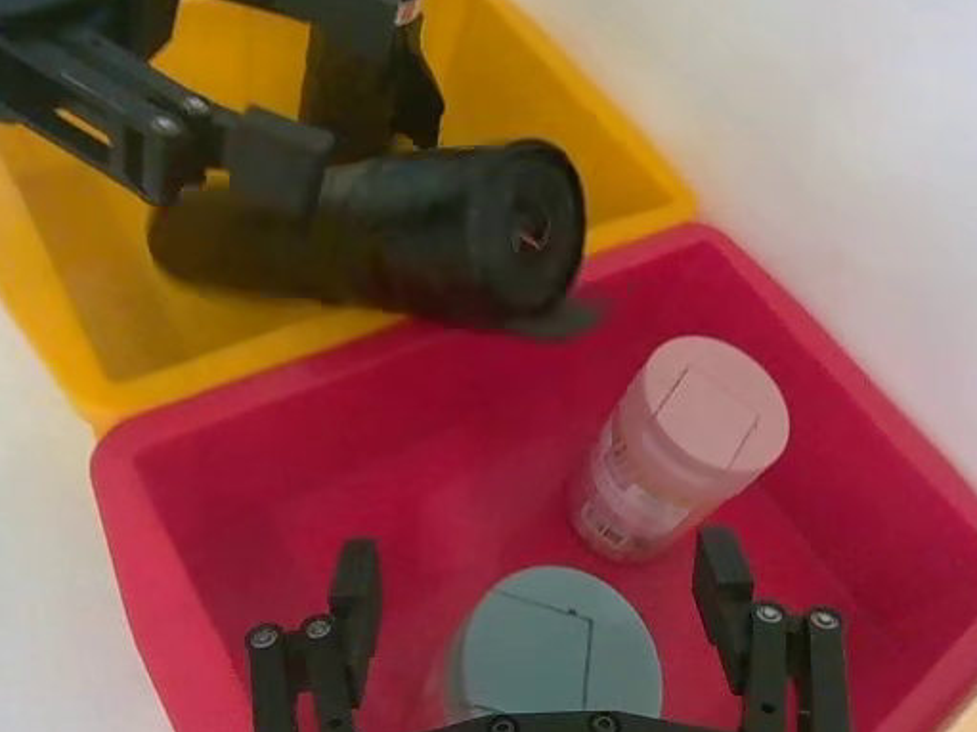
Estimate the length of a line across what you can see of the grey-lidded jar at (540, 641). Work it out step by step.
Actual size ~ 4.8 cm
Edge pixels: (457, 642), (652, 640)
Size in pixels = sqrt((652 - 457)**2 + (642 - 640)**2) = 195 px
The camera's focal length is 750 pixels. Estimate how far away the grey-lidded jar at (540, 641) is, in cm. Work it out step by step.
Distance = focal length * actual size / size in pixels = 750 * 4.8 / 195 = 18.5 cm
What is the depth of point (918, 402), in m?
0.28
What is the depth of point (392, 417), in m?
0.26
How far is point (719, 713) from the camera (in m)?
0.26
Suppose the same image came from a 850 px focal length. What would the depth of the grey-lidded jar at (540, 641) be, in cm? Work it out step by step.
Distance = focal length * actual size / size in pixels = 850 * 4.8 / 195 = 20.9 cm
